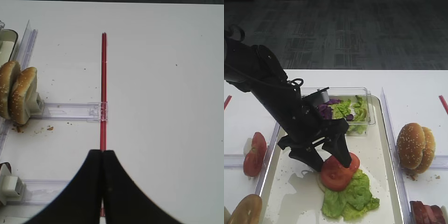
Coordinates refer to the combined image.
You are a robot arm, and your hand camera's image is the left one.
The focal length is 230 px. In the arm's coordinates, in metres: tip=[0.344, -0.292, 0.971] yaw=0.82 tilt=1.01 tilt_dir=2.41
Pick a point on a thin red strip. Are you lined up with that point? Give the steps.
Thin red strip: pixel (103, 84)
Going straight down, the gripper lands at: (105, 223)
Error right in the image ≈ 0.000 m
Error up in the image ≈ 0.235 m
Image right, in the arm's axes = (cos(yaw), sin(yaw)) = (cos(0.82), sin(0.82)) = (0.682, 0.731)
Image up, in the arm's axes = (-sin(yaw), cos(yaw)) = (-0.731, 0.682)
Move = error right × image right + error up × image up = 0.000 × (0.682, 0.731) + 0.235 × (-0.731, 0.682) = (-0.172, 0.160) m
New position = tip + move = (0.344, -0.292) + (-0.172, 0.160) = (0.172, -0.132) m
Length of the move = √((-0.172)² + 0.160²) = 0.235 m
Lined up (within 0.02 m)? 0.235 ≥ 0.02, so no
